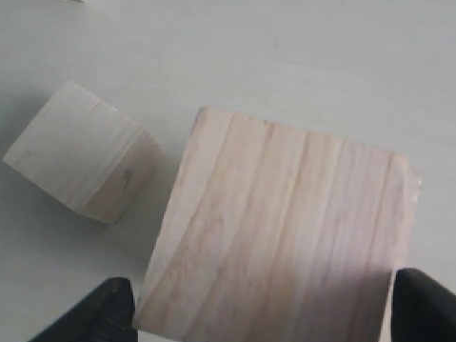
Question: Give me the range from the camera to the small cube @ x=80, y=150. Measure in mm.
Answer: 222 mm.

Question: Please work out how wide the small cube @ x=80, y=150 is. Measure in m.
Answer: 0.063 m.

